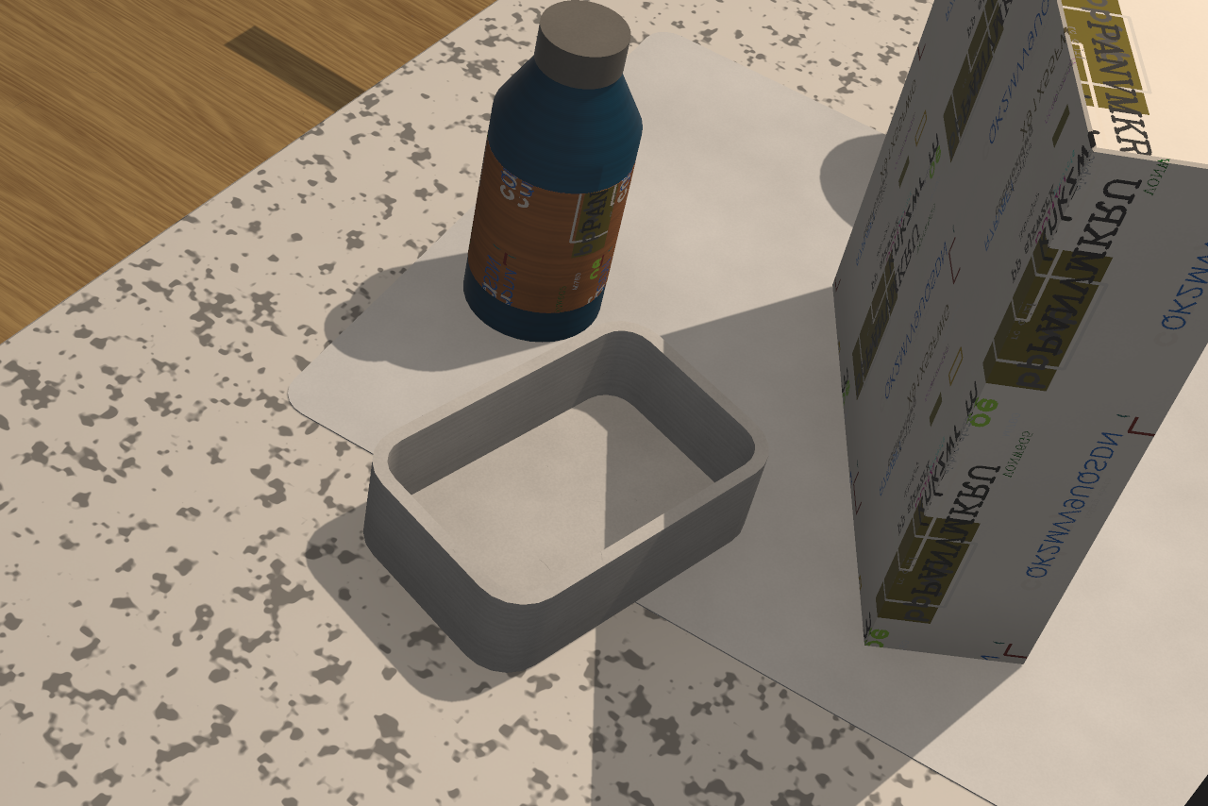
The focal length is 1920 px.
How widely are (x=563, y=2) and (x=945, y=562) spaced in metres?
0.219

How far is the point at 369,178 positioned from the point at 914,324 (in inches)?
9.20

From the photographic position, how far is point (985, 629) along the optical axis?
24.26 inches

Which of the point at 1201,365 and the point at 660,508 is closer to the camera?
the point at 660,508

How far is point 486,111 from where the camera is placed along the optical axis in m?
0.776

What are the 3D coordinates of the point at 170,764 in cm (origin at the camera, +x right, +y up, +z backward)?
(-12.5, -10.4, -55.3)

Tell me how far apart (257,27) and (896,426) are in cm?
126.5

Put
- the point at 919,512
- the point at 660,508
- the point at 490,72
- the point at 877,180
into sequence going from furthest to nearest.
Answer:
the point at 490,72 → the point at 877,180 → the point at 660,508 → the point at 919,512

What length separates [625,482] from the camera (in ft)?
2.133

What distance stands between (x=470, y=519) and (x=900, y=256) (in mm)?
168

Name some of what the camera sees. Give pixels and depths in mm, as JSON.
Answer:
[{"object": "bottle", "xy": [555, 178], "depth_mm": 636}]

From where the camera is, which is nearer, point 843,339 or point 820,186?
point 843,339

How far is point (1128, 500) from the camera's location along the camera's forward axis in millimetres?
689

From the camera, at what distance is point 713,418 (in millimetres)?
643

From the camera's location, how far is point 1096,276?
1.649 ft

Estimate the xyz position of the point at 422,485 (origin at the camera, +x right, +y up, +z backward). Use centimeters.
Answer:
(-6.0, -2.7, -63.2)

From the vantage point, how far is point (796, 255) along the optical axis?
74.9cm

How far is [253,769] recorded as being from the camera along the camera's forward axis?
55.6cm
